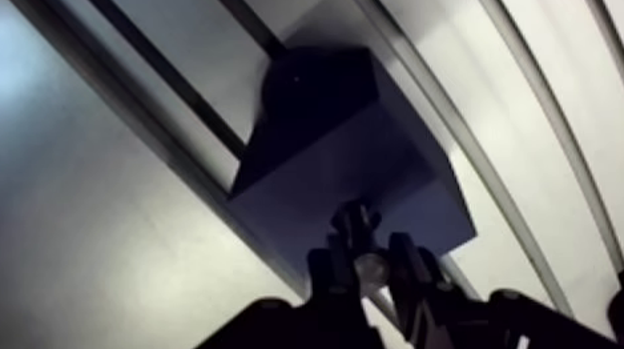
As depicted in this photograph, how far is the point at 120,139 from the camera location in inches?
9.99

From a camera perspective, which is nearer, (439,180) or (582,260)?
(439,180)

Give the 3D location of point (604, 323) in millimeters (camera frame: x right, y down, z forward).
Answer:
(219, 106, 322)

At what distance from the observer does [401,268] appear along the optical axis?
15.6 centimetres

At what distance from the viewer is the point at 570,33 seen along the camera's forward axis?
0.23m

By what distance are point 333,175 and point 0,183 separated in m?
0.21

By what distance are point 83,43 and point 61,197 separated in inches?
3.68

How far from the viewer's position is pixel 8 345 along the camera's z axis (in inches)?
13.71

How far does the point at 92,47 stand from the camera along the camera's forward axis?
24.3cm

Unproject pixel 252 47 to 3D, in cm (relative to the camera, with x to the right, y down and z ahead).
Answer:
(-2.8, -6.2, 24.1)

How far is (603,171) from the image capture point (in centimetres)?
26.4

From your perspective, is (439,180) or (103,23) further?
(103,23)

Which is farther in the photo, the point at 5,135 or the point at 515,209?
the point at 515,209

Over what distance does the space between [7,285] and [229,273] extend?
171 mm

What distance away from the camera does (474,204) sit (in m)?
0.28

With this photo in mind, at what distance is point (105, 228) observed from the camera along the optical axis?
0.28 meters

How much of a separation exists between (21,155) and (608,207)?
35.1 cm
